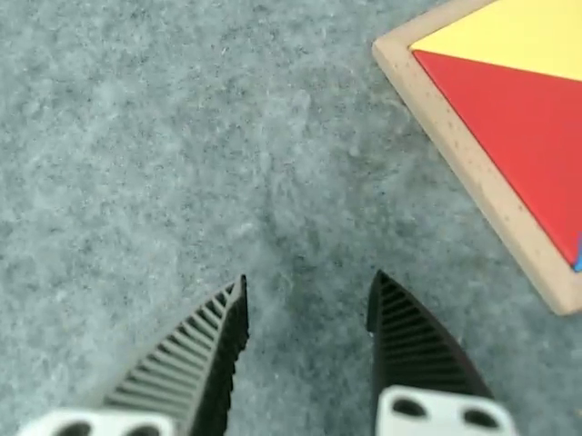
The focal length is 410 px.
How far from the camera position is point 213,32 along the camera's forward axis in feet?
0.592

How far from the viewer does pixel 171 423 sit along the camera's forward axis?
0.072m

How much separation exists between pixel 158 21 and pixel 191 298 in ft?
0.402

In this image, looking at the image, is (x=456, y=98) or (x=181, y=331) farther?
(x=456, y=98)

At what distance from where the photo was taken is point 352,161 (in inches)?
6.40

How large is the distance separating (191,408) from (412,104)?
5.15 inches

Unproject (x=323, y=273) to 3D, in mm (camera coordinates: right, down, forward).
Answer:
(15, 23, 156)

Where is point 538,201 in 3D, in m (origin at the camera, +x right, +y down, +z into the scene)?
(0.087, -0.004, 0.142)

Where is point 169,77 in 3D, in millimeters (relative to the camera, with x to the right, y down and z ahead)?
(-49, -59, 180)

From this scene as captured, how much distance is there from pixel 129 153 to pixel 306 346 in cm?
10.7

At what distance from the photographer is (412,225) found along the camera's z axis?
15.5cm

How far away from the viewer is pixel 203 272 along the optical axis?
16.3 centimetres

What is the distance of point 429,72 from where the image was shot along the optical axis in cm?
15.3

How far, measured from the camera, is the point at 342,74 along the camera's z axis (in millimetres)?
170

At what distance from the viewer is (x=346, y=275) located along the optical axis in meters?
0.155

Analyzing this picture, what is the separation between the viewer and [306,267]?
15.8cm

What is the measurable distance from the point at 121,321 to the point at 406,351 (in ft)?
0.385

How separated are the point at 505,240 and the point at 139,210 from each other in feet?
0.462

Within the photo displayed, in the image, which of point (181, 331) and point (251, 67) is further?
point (251, 67)

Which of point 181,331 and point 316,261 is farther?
point 316,261

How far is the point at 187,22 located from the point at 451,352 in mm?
167
